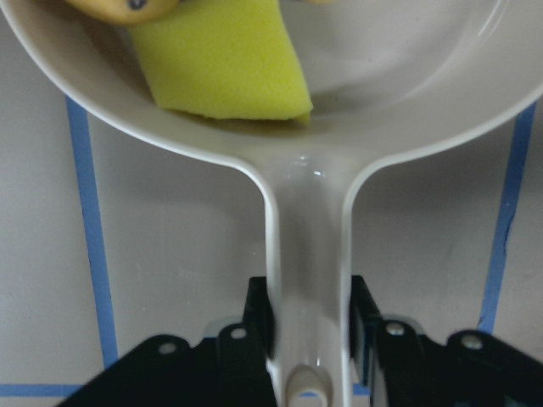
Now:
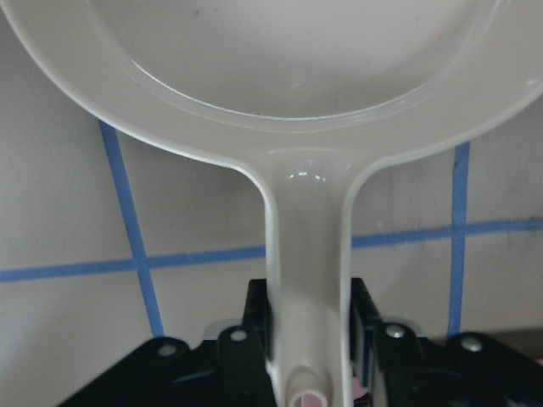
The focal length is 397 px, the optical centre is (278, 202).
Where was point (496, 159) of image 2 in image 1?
[526, 315]
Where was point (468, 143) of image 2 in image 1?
[498, 296]
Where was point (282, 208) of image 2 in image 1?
moved
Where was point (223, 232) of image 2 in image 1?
hidden
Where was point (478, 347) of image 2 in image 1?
on the gripper
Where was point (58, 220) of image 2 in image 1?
[18, 336]
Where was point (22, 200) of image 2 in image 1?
out of view
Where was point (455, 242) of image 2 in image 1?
hidden
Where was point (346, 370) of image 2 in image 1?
moved
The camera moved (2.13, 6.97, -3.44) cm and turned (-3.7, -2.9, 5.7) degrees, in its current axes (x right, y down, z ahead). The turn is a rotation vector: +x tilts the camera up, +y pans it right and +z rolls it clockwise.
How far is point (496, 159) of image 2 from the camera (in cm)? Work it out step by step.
In image 1: (526, 315)
Lens distortion: small
Without the rotation = (526, 315) rotated by (3.7, 2.9, -5.7) degrees = (560, 265)
Shift in y = 265 - 159 = 106 px
Pixels from centre = 265 - 202 = 63 px
Depth = (focal length × move down - pixels from centre × move ahead) / shift = (397 × 6.97 - 63 × (-3.44)) / 106 = (2767.09 - (-216.72)) / 106 = 2983.81 / 106 = 28.1 cm
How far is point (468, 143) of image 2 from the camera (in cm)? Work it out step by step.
In image 1: (498, 296)
Lens distortion: small
Without the rotation = (498, 296) rotated by (3.7, 2.9, -5.7) degrees = (530, 248)
Shift in y = 248 - 143 = 105 px
Pixels from centre = 248 - 202 = 46 px
Depth = (focal length × move down - pixels from centre × move ahead) / shift = (397 × 6.97 - 46 × (-3.44)) / 105 = (2767.09 - (-158.24)) / 105 = 2925.33 / 105 = 27.9 cm
